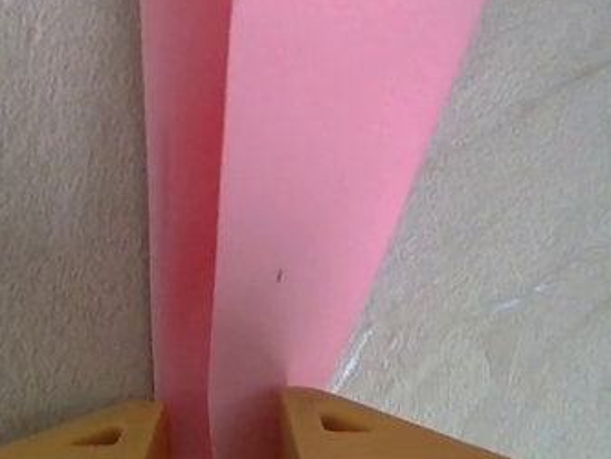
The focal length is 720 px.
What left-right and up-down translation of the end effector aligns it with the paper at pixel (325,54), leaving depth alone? Roughly 0.014 m to the right and 0.044 m up.
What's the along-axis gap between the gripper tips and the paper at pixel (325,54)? About 0.017 m, forward only.
